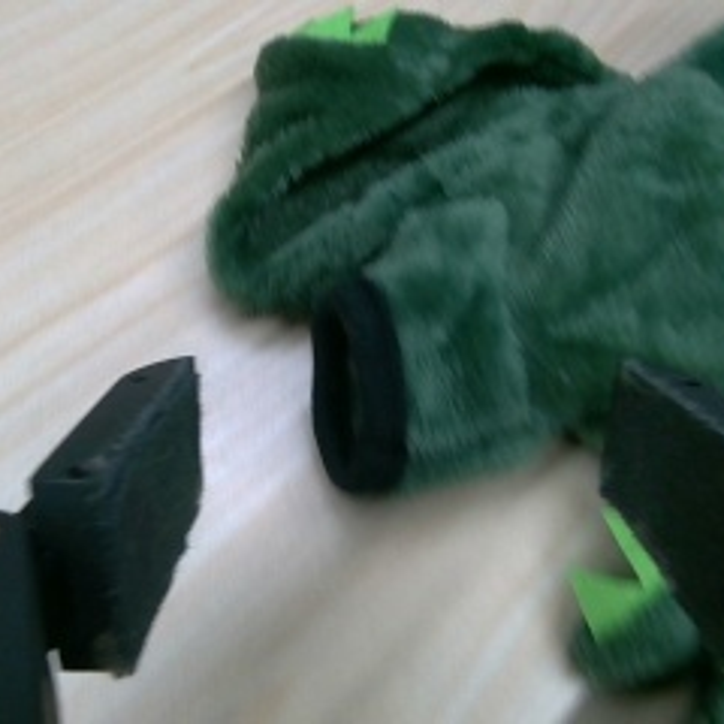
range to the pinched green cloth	161 mm
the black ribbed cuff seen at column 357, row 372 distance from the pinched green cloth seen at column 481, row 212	51 mm
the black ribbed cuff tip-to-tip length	51 mm
